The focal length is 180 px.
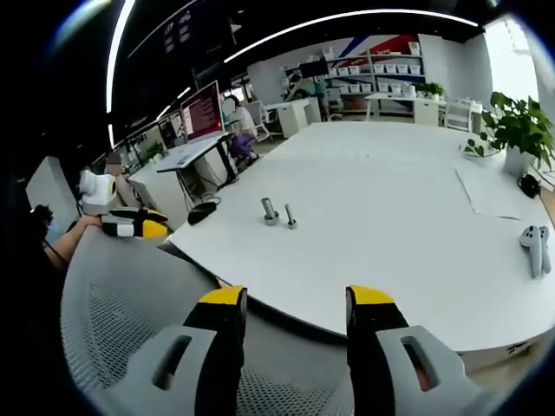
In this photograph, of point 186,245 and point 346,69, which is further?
point 346,69

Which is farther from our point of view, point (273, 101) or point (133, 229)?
point (273, 101)

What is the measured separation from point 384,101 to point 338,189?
176.53 inches

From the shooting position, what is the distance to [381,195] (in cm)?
42.0

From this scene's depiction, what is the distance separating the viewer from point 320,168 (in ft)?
2.00

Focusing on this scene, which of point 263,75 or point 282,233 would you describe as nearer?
point 282,233

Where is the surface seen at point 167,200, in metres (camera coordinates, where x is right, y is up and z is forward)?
(-1.327, 0.054, 1.693)

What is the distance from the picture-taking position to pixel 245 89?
4.74 m

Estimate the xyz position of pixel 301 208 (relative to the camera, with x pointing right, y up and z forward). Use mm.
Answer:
(32, -7, 462)

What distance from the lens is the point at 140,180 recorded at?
5.590ft

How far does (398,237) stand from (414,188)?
188mm

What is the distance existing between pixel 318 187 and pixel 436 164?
436 millimetres

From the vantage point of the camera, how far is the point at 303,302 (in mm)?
262

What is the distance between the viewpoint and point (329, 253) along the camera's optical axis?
1.079 feet

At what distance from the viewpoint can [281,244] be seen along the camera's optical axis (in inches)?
14.89

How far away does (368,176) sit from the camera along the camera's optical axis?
0.50m

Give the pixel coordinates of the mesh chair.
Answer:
(130,303)

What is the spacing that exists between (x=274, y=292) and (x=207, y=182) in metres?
2.16
